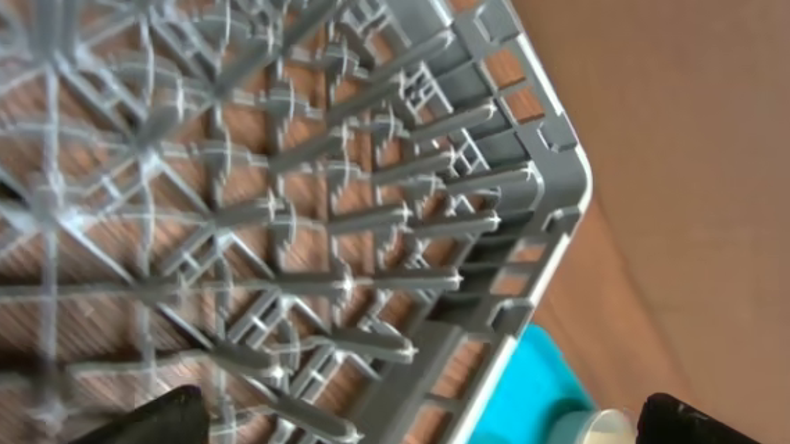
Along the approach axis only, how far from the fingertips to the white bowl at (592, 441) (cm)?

24.8 centimeters

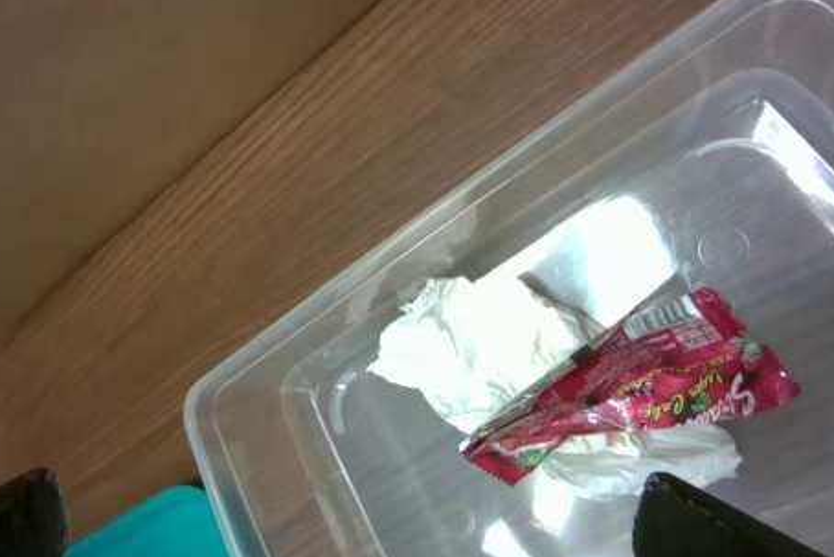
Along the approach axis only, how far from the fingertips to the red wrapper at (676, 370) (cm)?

14.0 centimeters

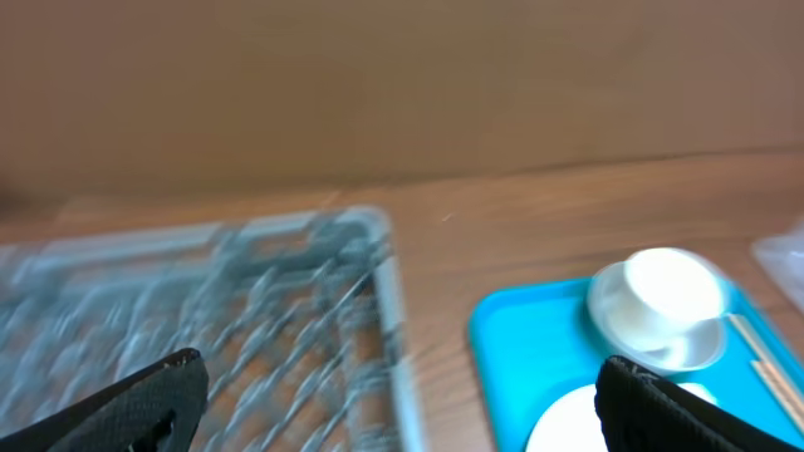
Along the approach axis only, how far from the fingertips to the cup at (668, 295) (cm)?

22.5 centimeters

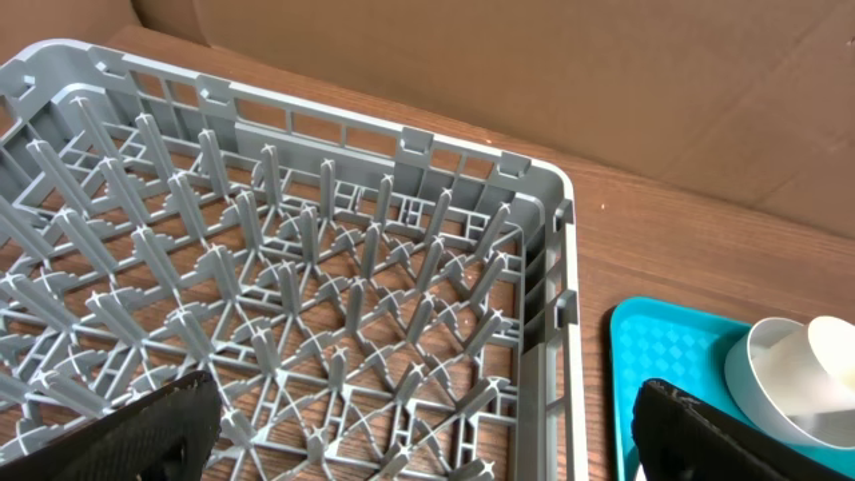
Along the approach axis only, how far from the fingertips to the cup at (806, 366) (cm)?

21.3 centimeters

